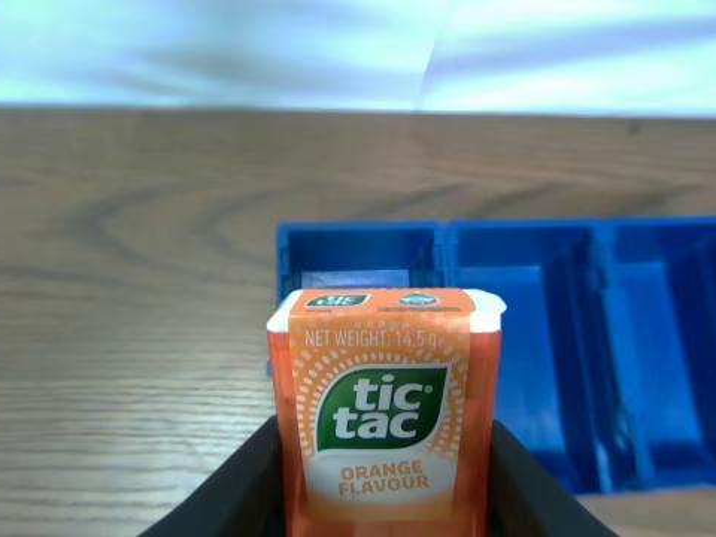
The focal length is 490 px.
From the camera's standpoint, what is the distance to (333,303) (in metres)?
0.082

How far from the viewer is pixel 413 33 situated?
0.295 m

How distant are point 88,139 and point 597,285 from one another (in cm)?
38.7

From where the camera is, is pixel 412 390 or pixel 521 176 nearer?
pixel 412 390

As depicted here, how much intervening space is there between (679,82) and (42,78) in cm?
47.5

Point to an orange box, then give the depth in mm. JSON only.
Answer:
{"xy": [385, 403], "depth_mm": 79}

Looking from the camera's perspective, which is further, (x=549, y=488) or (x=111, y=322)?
(x=111, y=322)

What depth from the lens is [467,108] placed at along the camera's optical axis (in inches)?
15.65

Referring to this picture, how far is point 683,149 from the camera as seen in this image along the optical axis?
0.410 m

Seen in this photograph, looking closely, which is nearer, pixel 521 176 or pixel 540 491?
pixel 540 491

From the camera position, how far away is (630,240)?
0.324m

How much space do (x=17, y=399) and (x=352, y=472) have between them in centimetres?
34.2

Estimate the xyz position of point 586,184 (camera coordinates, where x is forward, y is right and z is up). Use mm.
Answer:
(396, 192, 70)

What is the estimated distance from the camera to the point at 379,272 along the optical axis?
35.3 centimetres

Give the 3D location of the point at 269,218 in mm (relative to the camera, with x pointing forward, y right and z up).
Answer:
(375, -68, 38)

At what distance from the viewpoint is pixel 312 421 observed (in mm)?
80

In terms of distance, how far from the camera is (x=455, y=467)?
0.080m

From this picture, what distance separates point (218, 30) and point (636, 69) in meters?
0.287
